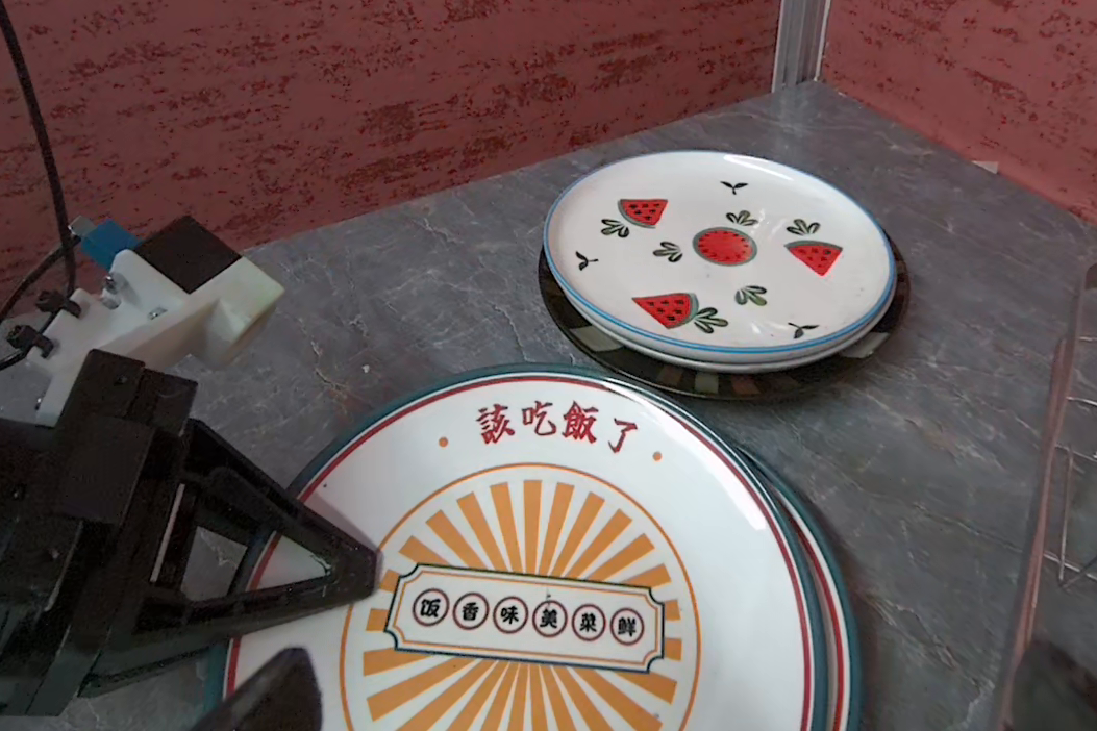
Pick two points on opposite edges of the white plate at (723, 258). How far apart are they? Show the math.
Physical size ≈ 20.2 cm
Opposite edges: (548, 257), (891, 257)
Apparent size = 891 - 548 = 343 px
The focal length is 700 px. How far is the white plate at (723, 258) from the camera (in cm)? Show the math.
Depth = focal length × physical size / apparent size = 700 × 20.2 / 343 = 41.2 cm
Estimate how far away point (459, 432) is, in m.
0.307
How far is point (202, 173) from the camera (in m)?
0.499
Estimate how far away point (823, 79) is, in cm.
74.7
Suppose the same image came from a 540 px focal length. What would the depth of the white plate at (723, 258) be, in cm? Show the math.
Depth = focal length × physical size / apparent size = 540 × 20.2 / 343 = 31.8 cm
